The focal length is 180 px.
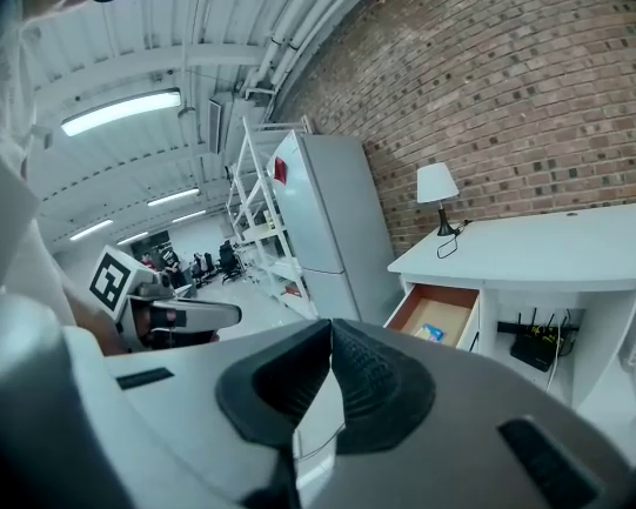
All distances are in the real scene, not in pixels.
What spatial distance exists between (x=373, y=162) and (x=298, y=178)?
629 mm

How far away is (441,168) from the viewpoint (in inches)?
26.07

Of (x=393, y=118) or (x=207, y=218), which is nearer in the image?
(x=393, y=118)

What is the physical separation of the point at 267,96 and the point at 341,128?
4.187ft

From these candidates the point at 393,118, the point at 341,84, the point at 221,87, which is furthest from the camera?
the point at 221,87

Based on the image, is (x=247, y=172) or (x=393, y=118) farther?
(x=247, y=172)

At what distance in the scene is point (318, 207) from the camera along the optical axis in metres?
0.939

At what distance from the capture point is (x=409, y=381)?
0.046m

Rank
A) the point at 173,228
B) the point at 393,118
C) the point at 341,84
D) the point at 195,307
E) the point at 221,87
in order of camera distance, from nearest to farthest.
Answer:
the point at 195,307, the point at 393,118, the point at 341,84, the point at 221,87, the point at 173,228

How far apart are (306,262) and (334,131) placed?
118.2cm

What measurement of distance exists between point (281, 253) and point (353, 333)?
2.450 meters

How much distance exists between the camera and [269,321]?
2.270 m

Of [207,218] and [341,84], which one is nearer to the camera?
[341,84]

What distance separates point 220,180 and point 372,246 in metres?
4.978

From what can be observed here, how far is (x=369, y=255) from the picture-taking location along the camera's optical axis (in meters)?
1.156

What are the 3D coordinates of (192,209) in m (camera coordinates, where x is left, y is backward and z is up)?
(3.721, -4.590, 1.228)

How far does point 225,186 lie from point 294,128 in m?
3.957

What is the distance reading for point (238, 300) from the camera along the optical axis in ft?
11.304

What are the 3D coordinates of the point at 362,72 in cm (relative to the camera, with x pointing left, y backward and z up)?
(-29.9, -88.1, 132.2)

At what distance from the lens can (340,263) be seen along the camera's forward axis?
1.024 m

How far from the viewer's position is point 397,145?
975mm

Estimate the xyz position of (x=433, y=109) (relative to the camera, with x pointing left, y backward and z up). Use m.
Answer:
(-0.645, -0.689, 0.814)

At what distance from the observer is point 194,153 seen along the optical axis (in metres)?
2.537
